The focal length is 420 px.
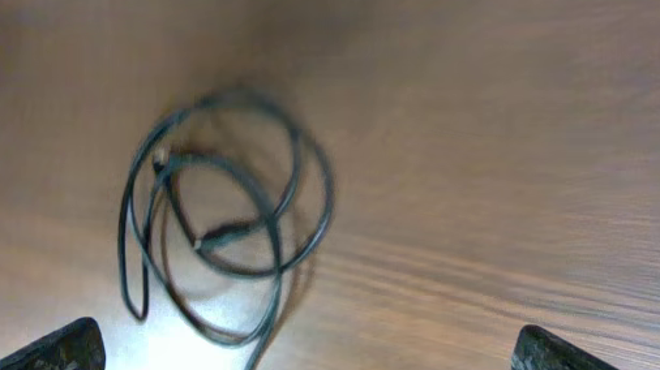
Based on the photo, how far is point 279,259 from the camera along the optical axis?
1.129 feet

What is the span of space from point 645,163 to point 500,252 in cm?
9.2

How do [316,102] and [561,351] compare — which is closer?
[561,351]

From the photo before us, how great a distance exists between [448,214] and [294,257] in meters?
0.126

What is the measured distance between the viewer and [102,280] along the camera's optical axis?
0.450 metres

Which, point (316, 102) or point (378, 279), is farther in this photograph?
point (316, 102)

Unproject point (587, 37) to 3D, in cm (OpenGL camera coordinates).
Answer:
(15.1, 8.7, -25.5)

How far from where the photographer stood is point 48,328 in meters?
0.494

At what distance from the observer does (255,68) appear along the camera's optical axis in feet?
1.197

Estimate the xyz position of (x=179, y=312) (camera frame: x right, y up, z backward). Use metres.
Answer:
(-0.143, -0.121, -0.393)

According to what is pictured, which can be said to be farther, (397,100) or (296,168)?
(296,168)

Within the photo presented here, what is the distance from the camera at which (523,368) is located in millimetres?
92

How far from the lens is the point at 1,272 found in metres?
0.546

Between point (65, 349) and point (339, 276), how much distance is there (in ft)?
0.832

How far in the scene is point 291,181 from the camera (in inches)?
13.53

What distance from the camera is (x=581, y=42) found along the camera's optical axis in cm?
25.7

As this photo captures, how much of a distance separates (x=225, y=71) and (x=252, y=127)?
62 mm

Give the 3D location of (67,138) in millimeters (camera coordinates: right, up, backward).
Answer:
(-311, 55, -487)

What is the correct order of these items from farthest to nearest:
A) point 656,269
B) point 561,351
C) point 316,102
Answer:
point 316,102, point 656,269, point 561,351

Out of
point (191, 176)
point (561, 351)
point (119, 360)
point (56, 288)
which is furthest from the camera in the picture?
point (56, 288)

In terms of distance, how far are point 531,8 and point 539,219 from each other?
131mm

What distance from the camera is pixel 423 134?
29.7 cm

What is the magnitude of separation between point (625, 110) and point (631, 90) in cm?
1.1
